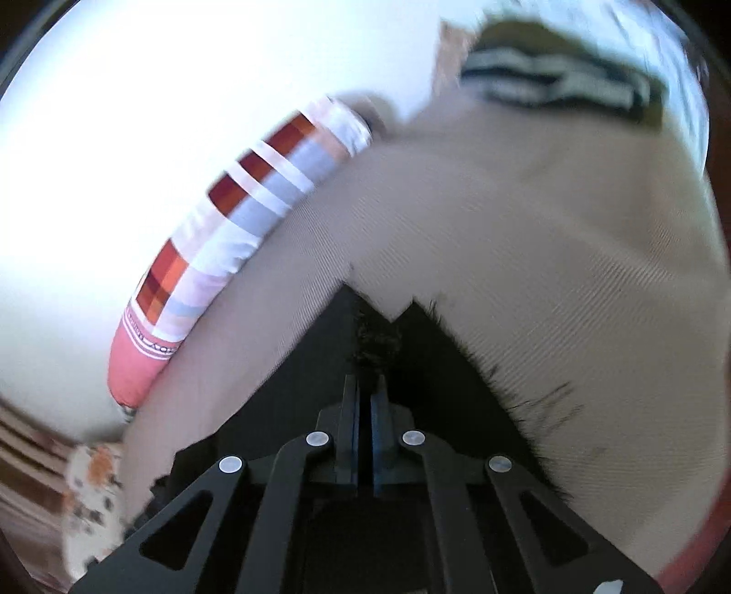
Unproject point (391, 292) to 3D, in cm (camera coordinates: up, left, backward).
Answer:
(1.7, -2.3, -24.3)

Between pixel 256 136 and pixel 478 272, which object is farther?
pixel 256 136

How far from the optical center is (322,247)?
34.4 centimetres

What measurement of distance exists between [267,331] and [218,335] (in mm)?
148

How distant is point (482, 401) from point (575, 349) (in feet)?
0.218

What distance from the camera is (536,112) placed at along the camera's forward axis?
0.858 ft

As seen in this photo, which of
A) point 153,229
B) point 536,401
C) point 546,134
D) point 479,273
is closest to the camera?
point 536,401

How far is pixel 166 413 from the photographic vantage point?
438mm

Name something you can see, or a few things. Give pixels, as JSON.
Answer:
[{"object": "black frayed hem", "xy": [379, 338]}]

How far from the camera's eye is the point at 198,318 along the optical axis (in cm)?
51.7

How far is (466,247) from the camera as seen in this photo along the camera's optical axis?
8.57 inches

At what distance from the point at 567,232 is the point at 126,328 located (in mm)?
770

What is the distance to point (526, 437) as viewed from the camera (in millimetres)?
129

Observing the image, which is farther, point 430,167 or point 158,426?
point 158,426

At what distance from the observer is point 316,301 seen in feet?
0.979

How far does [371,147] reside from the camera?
423 millimetres

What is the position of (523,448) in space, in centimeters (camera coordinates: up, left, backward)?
(-7.6, -8.8, -12.6)

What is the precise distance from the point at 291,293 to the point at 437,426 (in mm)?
242
